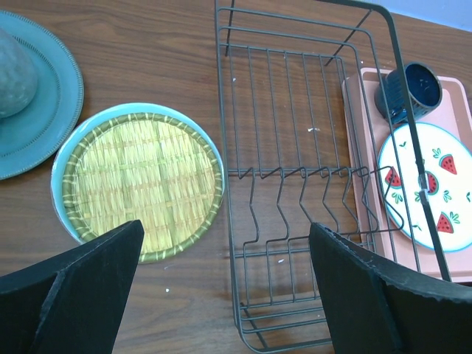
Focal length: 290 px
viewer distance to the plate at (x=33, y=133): 0.335 m
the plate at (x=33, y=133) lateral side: left
